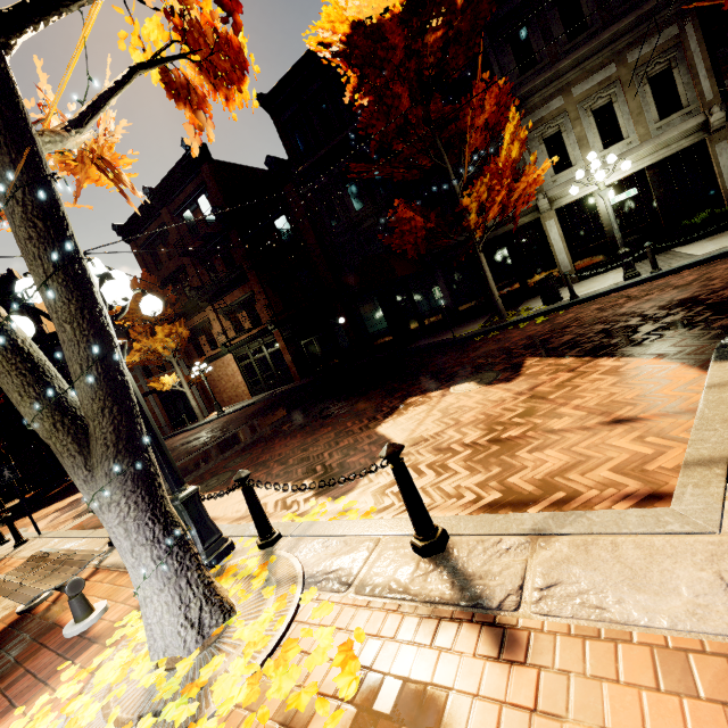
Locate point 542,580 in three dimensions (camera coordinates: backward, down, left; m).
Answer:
(-2.13, 1.27, -1.04)

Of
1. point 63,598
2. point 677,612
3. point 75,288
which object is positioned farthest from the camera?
point 63,598

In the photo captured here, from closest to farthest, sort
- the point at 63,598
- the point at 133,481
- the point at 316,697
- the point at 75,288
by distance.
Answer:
the point at 316,697, the point at 75,288, the point at 133,481, the point at 63,598

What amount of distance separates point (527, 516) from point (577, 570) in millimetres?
586

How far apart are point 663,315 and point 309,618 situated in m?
7.41

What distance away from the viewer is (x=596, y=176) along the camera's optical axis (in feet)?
31.7

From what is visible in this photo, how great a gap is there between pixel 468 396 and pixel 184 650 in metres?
5.26

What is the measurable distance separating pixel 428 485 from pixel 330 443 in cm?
352

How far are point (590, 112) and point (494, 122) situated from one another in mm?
4882

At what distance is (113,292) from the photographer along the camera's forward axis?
132 inches

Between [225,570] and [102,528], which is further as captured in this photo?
[102,528]

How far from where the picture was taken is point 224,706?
2168 millimetres

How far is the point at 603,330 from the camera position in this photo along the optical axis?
712 centimetres

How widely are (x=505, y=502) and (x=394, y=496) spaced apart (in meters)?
1.32

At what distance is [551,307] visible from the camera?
11.2m

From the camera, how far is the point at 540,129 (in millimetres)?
13602

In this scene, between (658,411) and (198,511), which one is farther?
(198,511)

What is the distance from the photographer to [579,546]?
89.0 inches

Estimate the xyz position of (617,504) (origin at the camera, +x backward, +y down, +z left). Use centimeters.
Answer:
(-266, 103, -185)

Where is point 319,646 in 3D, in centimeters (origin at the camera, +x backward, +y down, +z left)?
(-231, 180, 29)

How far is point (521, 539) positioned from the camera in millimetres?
2510

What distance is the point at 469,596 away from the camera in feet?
7.33

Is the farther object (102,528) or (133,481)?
(102,528)
